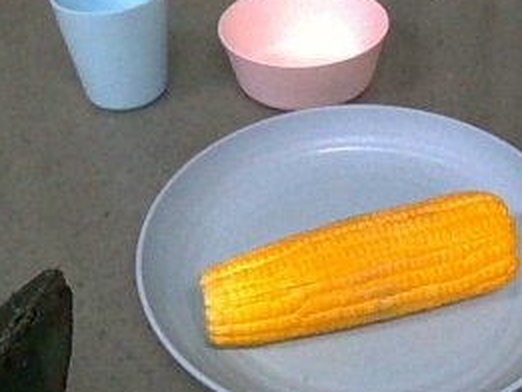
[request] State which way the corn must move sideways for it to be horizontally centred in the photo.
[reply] Left.
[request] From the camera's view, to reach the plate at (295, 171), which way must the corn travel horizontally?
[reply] Left.
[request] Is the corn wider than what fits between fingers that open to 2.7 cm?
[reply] Yes.
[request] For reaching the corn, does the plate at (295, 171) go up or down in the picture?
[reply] Down.
